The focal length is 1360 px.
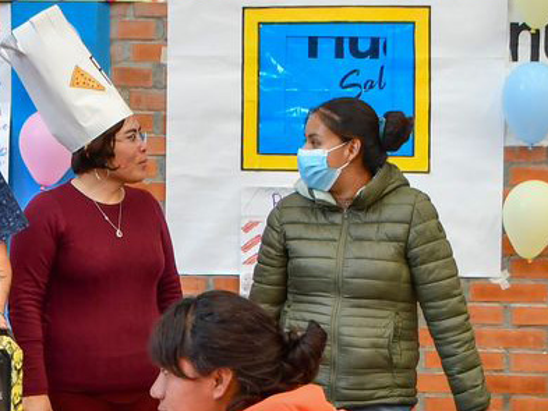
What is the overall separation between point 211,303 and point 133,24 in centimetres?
212

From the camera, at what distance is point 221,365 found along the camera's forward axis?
6.62 feet

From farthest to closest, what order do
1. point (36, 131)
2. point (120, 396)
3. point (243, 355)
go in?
point (36, 131), point (120, 396), point (243, 355)

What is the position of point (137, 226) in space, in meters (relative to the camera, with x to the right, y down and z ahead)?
(-0.33, 0.05, 3.31)

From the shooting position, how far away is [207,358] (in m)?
2.02

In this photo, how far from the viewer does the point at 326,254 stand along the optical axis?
343 cm

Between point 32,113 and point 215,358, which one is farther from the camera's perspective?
point 32,113

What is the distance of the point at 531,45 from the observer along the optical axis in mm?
4149

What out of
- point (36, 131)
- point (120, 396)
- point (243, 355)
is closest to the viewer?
point (243, 355)

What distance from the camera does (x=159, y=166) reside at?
407 centimetres

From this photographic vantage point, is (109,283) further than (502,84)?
No

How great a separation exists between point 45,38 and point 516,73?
1.44m

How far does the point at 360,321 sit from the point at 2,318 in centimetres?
96

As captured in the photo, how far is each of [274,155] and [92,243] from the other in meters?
1.00

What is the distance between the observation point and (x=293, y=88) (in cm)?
408

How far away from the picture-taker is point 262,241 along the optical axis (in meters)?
3.52

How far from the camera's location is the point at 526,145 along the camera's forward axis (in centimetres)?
417

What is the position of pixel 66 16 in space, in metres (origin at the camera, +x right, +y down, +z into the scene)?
(-0.62, -0.56, 4.00)

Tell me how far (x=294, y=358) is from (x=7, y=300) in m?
1.32

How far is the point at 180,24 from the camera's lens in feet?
13.2

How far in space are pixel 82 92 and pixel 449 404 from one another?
5.24 ft

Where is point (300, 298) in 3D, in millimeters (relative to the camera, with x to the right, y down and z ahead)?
(65, 238, 3483)

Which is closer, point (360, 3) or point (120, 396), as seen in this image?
point (120, 396)
